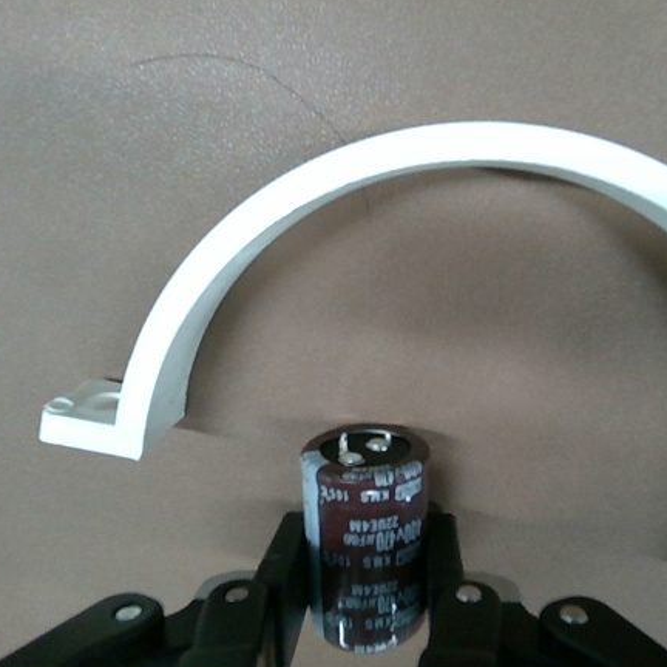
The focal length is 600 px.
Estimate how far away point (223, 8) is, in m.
0.13
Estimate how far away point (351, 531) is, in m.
0.13
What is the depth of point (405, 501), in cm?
13.3
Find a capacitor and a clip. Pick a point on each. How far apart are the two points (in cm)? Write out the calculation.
Capacitor: pixel (366, 530), depth ≈ 13.1 cm
Clip: pixel (525, 158), depth ≈ 11.3 cm
Offset across the image ≈ 8.2 cm
Depth offset = 13.1 - 11.3 = 1.8 cm
Total distance = √(offset across the image² + depth offset²) = √(8.2² + 1.8²) = 8.4 cm
